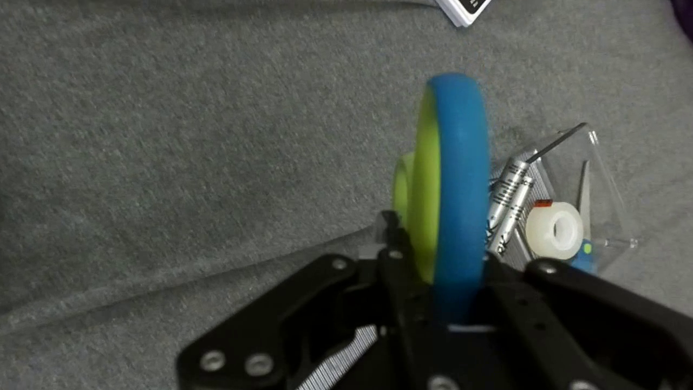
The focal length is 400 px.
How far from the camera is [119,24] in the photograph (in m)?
0.250

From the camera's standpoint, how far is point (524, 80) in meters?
0.383

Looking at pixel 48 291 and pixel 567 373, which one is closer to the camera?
pixel 567 373

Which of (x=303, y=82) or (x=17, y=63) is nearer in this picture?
(x=17, y=63)

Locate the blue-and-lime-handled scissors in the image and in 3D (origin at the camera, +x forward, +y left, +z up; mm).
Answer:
(461,173), at (109, -31, 7)

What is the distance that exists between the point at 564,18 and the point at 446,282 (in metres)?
0.405

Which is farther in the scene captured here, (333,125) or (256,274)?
(333,125)

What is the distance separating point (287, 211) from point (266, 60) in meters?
0.109

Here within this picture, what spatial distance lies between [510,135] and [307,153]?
0.200 meters

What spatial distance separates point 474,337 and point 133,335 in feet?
0.766

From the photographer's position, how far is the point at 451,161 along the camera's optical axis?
0.110 meters

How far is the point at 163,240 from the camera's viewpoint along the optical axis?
0.258 metres

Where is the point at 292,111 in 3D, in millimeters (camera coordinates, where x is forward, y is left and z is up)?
(292, 40, 63)

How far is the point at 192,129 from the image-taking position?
0.872 feet

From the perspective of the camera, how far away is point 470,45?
0.357 meters

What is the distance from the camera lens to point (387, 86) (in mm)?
324

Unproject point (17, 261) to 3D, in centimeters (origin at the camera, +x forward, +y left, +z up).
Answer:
(22.8, 18.9, -3.7)

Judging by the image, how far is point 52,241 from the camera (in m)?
0.234
